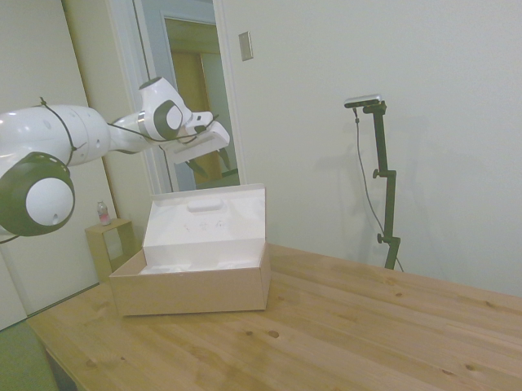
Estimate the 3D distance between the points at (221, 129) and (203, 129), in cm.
5.3
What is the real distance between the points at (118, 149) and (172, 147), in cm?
17.6
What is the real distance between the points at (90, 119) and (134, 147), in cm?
24.4
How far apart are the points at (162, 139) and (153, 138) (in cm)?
2.1
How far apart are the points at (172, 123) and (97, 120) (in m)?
0.220
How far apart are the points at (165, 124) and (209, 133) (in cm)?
16.5
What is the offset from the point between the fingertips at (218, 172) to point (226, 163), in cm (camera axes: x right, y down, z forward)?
2.8, -2.5, -4.3
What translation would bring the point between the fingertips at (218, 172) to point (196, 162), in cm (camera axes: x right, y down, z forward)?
-6.7, -2.8, -3.6
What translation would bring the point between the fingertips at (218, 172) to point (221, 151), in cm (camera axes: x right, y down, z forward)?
1.7, -5.8, -7.8
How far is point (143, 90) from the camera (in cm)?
79.6
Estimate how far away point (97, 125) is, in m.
0.584
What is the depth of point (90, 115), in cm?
58.0
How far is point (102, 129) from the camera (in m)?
0.593
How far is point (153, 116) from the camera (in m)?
0.758
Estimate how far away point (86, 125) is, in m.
0.562
